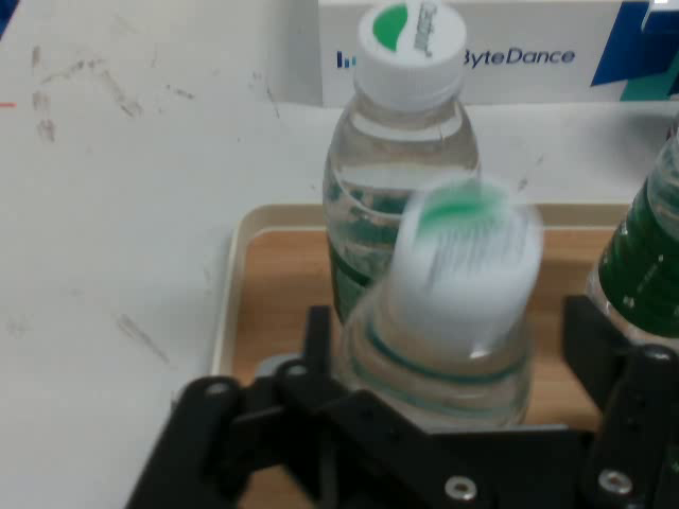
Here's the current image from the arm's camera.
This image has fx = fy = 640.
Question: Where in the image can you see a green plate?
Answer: No green plate in this image

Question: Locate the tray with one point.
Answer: column 278, row 278

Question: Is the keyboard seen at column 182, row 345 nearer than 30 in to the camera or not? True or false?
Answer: Not in the image

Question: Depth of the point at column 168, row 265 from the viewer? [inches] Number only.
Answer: 14

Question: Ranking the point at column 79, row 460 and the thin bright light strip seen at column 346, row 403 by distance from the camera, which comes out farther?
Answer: Not in the image

